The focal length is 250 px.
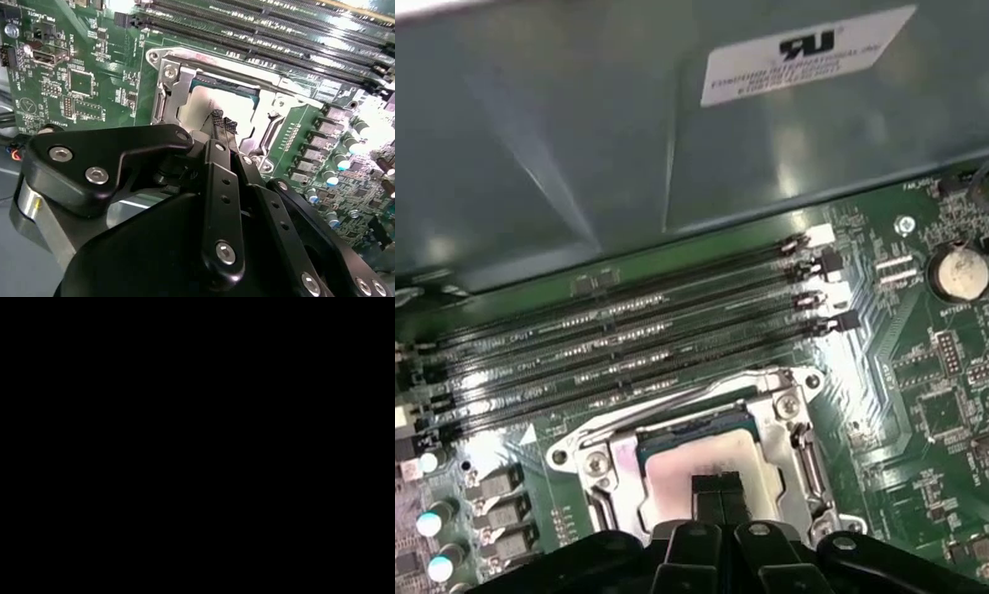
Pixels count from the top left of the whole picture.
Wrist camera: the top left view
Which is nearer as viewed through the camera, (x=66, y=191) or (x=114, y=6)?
(x=66, y=191)

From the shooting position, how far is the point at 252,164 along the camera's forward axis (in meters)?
0.126

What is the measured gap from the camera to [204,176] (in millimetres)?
93

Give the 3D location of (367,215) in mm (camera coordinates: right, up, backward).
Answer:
(137, -53, -200)

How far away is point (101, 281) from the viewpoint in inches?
2.04

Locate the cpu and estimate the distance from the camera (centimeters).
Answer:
[209, 102], 15.5 centimeters

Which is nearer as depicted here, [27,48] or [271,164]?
[27,48]

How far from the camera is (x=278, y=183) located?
0.394 feet

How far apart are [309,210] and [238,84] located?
0.264 feet

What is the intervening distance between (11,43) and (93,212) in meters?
0.148

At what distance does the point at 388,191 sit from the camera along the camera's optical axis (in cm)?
17.6

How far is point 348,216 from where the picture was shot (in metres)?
0.202

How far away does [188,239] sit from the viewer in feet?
0.233

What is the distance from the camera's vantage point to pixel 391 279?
0.171 m

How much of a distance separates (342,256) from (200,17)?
127 millimetres

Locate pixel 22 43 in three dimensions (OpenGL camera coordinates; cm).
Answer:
(-10.9, 6.5, -15.6)

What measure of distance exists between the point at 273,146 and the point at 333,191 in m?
0.063

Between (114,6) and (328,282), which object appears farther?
(114,6)
